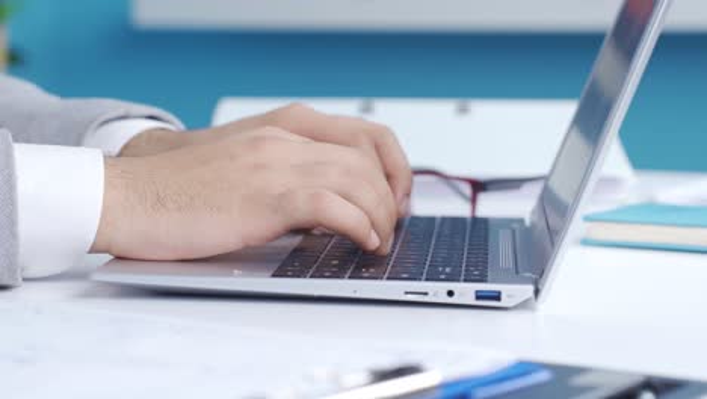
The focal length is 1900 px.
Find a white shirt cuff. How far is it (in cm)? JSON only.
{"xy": [56, 206], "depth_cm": 96.9}
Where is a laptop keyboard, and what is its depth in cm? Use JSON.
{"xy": [404, 257], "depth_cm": 100.0}
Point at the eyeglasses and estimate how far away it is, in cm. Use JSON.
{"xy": [475, 185], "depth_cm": 125.6}
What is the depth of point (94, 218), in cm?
97.5
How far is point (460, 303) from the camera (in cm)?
92.4
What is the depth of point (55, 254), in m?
0.976
